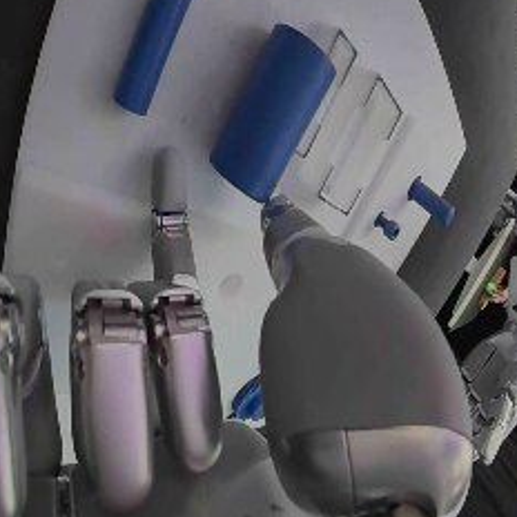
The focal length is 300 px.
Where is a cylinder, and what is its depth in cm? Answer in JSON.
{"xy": [290, 79], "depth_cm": 11.4}
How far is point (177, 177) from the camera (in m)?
0.129
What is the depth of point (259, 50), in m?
0.128
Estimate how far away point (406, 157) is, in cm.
21.3
